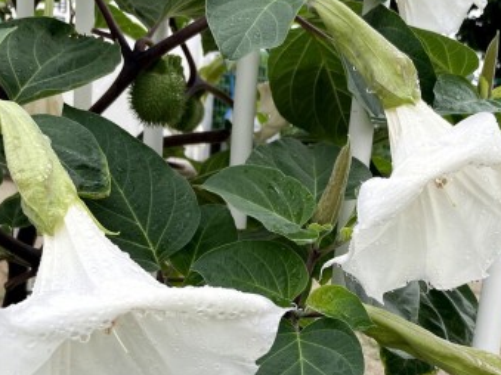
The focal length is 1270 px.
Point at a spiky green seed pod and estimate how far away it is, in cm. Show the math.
Position in the image: (160, 93)
Edges: (150, 124), (172, 55)
Size in the image = sqrt((172 - 150)^2 + (124 - 55)^2) = 72 px
Real size: about 3.7 cm
Depth = focal length * real size / size in the image = 1270 * 3.7 / 72 = 65.3 cm
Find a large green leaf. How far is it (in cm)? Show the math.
Position in the image: (141, 197)
Edges: (90, 112), (172, 254)
Size in the image = sqrt((172 - 90)^2 + (254 - 112)^2) = 164 px
Real size: about 7.3 cm
Depth = focal length * real size / size in the image = 1270 * 7.3 / 164 = 56.5 cm
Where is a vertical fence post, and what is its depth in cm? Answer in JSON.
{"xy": [348, 207], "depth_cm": 61.3}
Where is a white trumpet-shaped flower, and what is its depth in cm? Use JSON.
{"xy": [101, 356], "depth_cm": 48.0}
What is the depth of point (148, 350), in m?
0.483
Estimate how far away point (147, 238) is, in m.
0.564
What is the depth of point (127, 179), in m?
0.565
